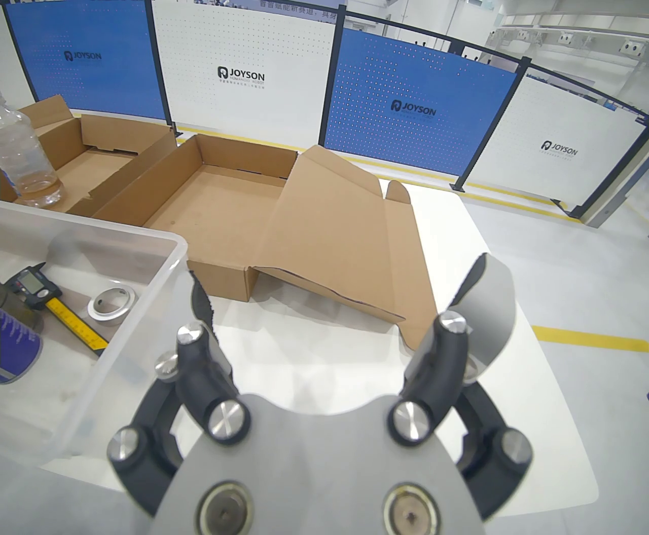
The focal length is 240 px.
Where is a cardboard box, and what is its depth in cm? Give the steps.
Position in the image: (323, 231)
Edges: (129, 184), (425, 263)
Span in pixels = √((425 - 129)² + (263 - 184)²) = 306 px
Physical span ≈ 48.0 cm
Depth = focal length · physical span / span in pixels = 240 · 48.0 / 306 = 37.6 cm
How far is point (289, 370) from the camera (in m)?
0.27
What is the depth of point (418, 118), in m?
2.11
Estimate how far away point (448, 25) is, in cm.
206.7
